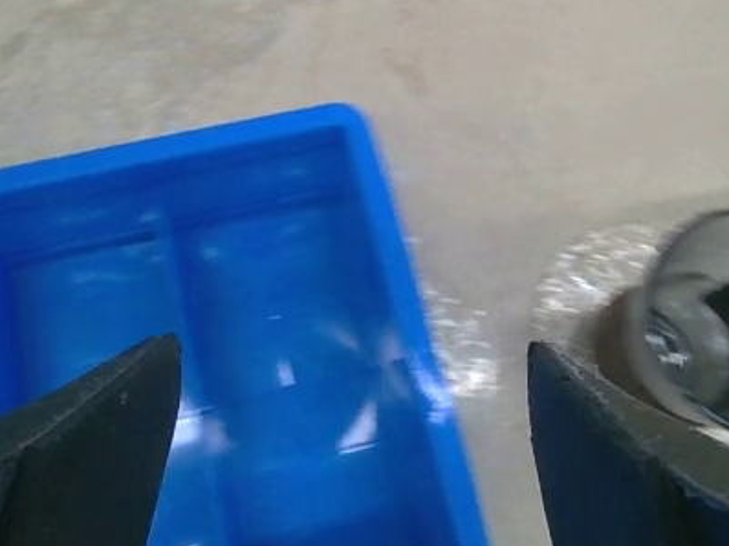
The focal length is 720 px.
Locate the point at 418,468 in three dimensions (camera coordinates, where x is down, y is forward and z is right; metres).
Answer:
(0.080, 0.298, 0.023)

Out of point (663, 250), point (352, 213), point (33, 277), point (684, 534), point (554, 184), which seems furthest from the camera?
point (554, 184)

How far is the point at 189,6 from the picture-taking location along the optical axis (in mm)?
394

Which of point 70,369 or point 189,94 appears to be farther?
point 189,94

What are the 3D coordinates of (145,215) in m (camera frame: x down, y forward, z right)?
(-0.026, 0.326, -0.099)

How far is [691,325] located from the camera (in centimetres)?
32.0

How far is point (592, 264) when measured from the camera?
14.38 inches

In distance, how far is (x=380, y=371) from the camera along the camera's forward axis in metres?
0.34

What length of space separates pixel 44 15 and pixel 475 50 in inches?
9.39

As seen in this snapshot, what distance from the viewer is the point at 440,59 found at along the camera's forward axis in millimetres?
394

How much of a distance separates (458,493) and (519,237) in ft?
0.52

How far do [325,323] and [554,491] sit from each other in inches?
9.03

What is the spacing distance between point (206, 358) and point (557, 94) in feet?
0.77

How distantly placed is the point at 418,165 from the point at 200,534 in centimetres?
20.6

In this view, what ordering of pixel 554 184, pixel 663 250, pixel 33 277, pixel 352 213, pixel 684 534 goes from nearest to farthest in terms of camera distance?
1. pixel 684 534
2. pixel 663 250
3. pixel 352 213
4. pixel 33 277
5. pixel 554 184

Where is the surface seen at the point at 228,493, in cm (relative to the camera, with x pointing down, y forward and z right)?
(9.9, 32.7, -6.1)

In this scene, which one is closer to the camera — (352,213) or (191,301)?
(352,213)

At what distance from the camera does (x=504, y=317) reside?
35.7 cm

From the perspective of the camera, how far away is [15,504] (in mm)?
85

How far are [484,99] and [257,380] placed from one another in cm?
19.3

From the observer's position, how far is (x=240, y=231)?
0.36 m

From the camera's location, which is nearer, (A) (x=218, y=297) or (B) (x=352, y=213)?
(B) (x=352, y=213)

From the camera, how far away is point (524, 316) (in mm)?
358
